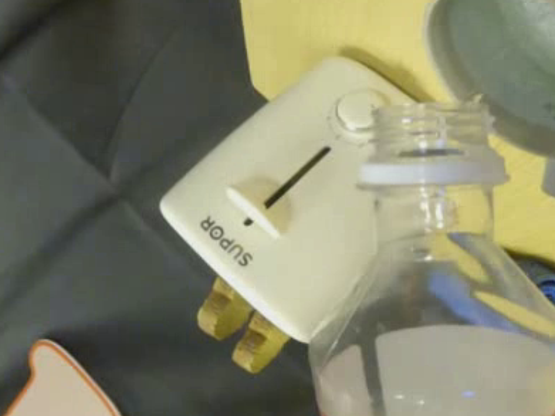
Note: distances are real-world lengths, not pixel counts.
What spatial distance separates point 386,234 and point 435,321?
0.081 feet

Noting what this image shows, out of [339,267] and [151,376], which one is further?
[151,376]

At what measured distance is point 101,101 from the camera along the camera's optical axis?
16.03 inches

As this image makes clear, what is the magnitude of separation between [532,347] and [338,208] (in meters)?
0.181

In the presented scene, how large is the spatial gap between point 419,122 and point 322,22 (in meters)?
0.258

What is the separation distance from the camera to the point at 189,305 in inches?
18.13

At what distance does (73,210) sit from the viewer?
419 millimetres

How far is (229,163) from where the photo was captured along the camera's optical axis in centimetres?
26.6

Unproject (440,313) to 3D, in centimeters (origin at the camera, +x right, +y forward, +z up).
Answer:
(3.3, 8.6, -2.5)

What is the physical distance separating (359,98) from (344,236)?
0.099 meters

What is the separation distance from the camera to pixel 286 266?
0.246 meters

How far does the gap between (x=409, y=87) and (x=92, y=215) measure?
320 millimetres

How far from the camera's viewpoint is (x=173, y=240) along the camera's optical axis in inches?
17.86

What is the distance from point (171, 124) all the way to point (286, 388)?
313 millimetres

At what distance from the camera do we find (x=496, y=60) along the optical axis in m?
0.140

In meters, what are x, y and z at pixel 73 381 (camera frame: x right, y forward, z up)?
(-0.241, 0.429, -0.198)

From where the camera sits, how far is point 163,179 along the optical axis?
44.1cm

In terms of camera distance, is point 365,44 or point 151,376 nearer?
point 365,44

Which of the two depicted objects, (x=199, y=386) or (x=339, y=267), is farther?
(x=199, y=386)

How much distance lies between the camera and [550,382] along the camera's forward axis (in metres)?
0.079

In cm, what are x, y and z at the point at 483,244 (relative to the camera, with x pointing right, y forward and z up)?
(4.5, 9.2, -0.9)
